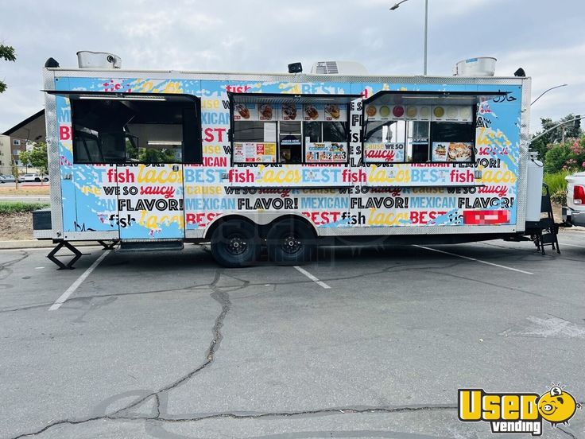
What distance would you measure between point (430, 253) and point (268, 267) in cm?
404

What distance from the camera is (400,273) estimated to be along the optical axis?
7.81 metres

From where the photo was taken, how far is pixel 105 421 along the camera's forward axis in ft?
10.0

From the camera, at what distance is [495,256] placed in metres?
9.63

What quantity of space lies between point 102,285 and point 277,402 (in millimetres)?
4733

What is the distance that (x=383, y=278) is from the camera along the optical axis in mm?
7367

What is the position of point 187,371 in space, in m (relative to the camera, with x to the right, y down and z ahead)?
(-0.93, 1.35, 3.83)

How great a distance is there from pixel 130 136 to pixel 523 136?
741 centimetres

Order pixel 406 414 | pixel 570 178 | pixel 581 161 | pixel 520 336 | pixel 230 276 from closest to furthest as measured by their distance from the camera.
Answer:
pixel 406 414, pixel 520 336, pixel 230 276, pixel 570 178, pixel 581 161

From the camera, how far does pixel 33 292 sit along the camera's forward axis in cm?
655

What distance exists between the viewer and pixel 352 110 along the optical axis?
26.2 feet

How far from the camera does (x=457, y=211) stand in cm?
842

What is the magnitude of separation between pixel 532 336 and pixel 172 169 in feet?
19.9

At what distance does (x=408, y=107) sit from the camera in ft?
26.7

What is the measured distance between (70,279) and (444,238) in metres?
7.05

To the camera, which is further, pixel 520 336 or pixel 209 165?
pixel 209 165

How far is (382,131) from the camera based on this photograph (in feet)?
26.6

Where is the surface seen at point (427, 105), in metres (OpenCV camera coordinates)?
(2.54, -2.15, 8.12)

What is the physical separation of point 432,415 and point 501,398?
67 cm

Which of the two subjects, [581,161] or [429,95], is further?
[581,161]

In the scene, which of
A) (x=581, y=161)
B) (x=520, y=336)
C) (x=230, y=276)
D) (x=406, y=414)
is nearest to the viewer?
(x=406, y=414)

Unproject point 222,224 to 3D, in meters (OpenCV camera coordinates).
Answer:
(-1.30, 0.10, 8.02)

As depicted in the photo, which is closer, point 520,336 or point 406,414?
point 406,414
